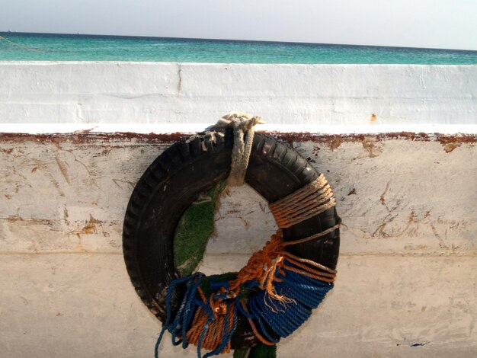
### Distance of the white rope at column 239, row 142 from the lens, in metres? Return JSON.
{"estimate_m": 1.660}

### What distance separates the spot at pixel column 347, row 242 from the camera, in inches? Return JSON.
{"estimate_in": 76.9}

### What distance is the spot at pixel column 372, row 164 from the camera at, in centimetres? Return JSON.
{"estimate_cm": 185.3}

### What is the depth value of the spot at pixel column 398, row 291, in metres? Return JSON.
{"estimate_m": 2.040}

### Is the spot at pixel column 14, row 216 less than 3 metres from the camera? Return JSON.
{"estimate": true}

